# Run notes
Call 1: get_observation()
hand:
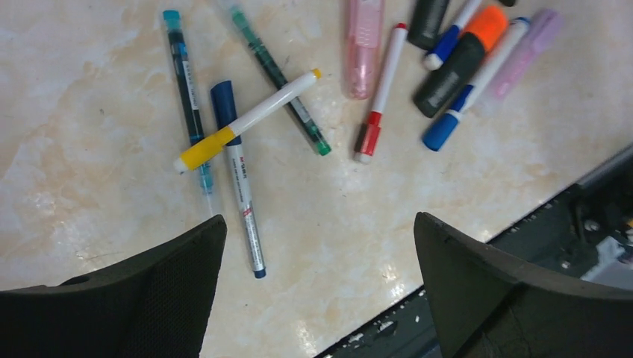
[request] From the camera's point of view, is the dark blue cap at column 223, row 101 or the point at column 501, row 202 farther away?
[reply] point at column 501, row 202
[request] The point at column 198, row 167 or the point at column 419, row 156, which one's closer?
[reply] point at column 198, row 167
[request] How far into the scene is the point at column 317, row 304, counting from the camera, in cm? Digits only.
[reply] 26.9
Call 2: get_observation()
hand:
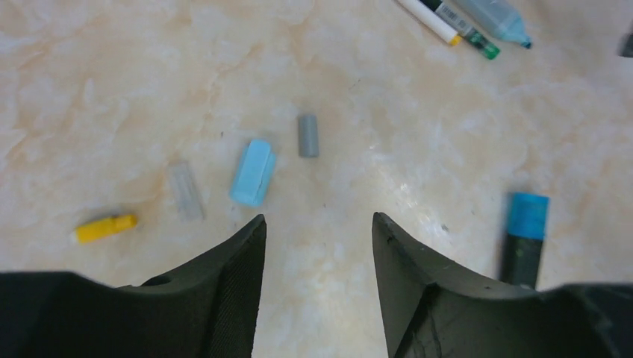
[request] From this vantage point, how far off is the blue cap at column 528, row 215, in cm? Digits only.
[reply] 23.4
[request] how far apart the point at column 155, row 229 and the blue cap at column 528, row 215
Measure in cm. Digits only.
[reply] 27.0
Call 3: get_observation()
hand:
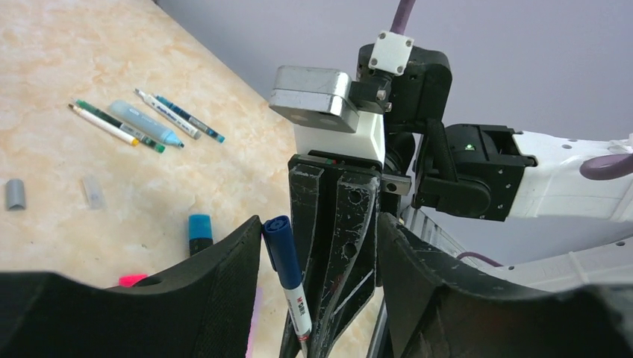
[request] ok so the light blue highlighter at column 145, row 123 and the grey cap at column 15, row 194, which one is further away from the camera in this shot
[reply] light blue highlighter
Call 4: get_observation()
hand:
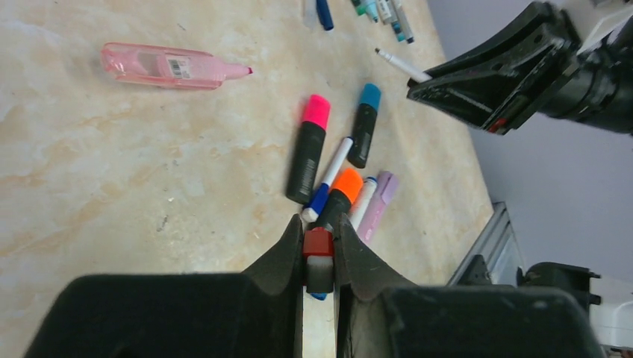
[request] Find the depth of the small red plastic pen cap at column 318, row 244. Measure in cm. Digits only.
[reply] 11.5
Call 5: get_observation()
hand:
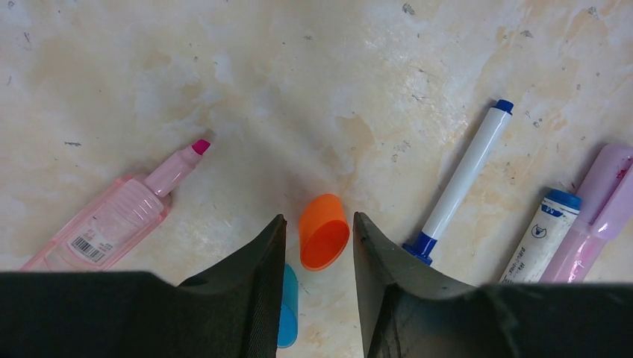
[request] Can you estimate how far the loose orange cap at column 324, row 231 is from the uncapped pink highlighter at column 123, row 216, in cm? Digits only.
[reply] 8.7
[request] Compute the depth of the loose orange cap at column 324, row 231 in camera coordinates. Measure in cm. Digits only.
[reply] 13.1
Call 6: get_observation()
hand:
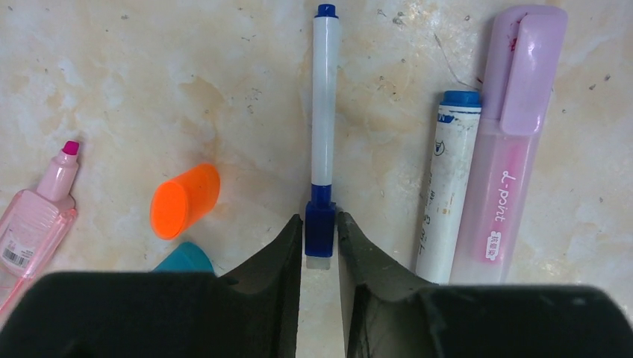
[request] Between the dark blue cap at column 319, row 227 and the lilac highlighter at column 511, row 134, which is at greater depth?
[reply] dark blue cap
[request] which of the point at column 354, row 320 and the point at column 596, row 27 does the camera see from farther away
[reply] point at column 596, row 27
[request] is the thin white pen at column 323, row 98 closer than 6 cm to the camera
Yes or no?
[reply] no
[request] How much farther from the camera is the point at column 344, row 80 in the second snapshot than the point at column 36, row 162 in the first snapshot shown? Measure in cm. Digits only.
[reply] 5.6
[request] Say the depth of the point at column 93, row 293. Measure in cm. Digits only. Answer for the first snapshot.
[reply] 6.2
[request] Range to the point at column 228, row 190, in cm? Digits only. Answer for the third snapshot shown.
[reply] 46.2
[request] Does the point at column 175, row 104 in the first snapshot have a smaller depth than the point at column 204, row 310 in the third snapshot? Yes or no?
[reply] no
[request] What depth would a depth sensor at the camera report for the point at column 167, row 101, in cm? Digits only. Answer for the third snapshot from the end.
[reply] 22.2
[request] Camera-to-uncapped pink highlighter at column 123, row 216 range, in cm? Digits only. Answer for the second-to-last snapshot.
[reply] 13.8
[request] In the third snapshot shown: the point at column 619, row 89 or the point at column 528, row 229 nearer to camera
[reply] point at column 619, row 89
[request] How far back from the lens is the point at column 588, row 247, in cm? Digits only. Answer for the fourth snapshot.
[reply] 62.4
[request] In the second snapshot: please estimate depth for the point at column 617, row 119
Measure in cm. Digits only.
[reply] 26.0
